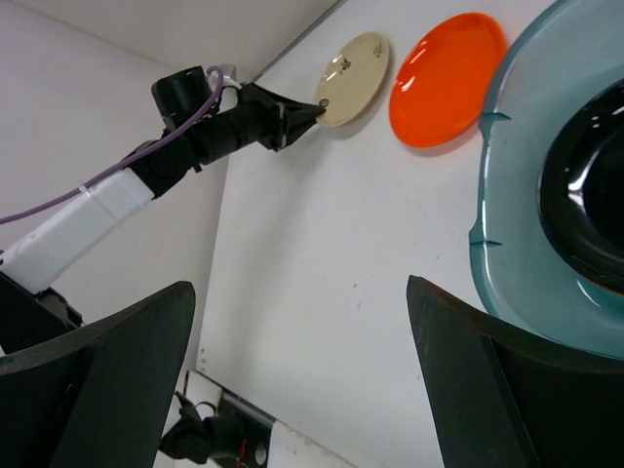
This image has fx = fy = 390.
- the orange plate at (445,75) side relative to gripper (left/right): Right
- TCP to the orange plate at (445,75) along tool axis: 0.333 m
